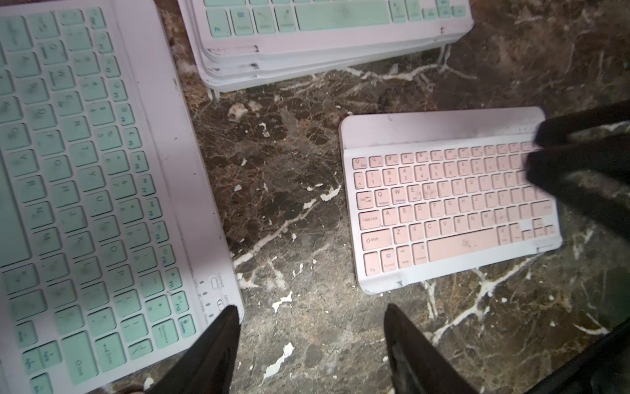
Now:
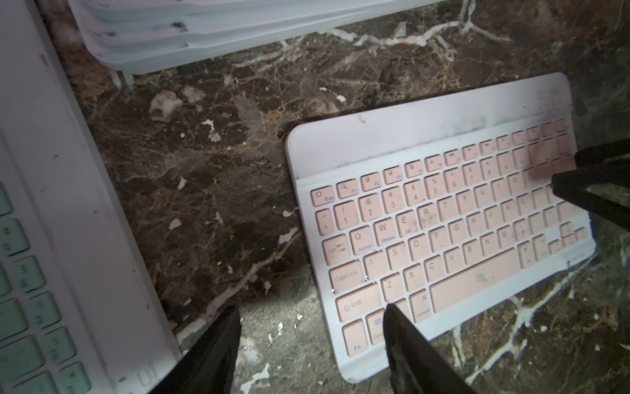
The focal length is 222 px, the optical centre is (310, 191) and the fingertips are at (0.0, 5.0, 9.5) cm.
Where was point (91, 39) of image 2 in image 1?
[204, 72]
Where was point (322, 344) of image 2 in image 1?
[329, 284]
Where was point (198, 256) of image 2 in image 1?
[250, 211]
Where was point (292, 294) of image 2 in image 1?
[310, 245]
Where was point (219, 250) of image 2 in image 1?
[264, 208]
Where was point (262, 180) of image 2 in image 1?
[294, 164]
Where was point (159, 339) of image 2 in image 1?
[225, 260]
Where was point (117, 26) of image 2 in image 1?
[221, 65]
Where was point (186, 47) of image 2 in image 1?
[256, 77]
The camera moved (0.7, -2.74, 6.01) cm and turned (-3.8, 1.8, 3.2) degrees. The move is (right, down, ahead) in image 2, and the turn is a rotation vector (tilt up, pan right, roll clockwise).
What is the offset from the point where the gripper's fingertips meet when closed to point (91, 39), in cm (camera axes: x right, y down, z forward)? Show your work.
In image 1: (204, 72)
Lens distortion: small
Corrected for the turn = (204, 72) rotated by (3.8, -1.8, -3.2) degrees = (184, 57)
Shift in x = 184 - 91 = 93 px
Pixels from centre = 184 - 310 = -126 px
Depth = (focal length * move right - pixels from centre * move ahead) / shift = (222 * 0.7 - (-126) * 6.01) / 93 = (155.4 - (-757.26)) / 93 = 912.66 / 93 = 9.8 cm
Right of the camera ~ -9.8 cm
Down from the camera ~ -6.3 cm
Offset = (right, down, depth) - fingertips = (-9.8, -6.3, 9.8) - (0.0, 5.0, 9.5) = (-9.8, -11.3, 0.3) cm
Between the fingers? no
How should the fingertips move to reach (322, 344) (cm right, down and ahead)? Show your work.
In image 1: (329, 284)
Lens distortion: small
Corrected for the turn = (329, 284) rotated by (3.8, -1.8, -3.2) degrees = (326, 266)
Shift in y = 266 - 344 = -78 px
Pixels from centre = 266 - 191 = 75 px
Depth = (focal length * move down - pixels from centre * move ahead) / shift = (222 * (-2.74) - 75 * 6.01) / (-78) = (-608.28 - 450.75) / (-78) = -1059.03 / (-78) = 13.6 cm
Right of the camera ~ 0.7 cm
Down from the camera ~ 8.8 cm
Offset = (right, down, depth) - fingertips = (0.7, 8.8, 13.6) - (0.0, 5.0, 9.5) = (0.7, 3.8, 4.1) cm
Between the fingers? no
